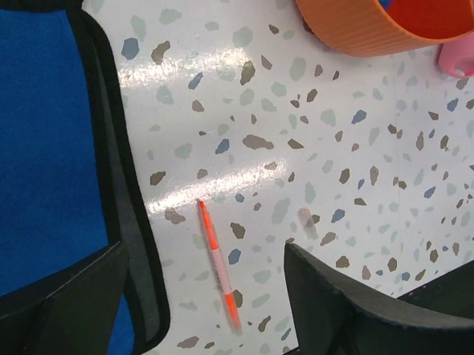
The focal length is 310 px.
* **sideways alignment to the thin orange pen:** right 9 mm
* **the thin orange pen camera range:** 287 mm
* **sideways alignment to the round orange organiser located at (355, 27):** right 104 mm
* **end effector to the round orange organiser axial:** 155 mm
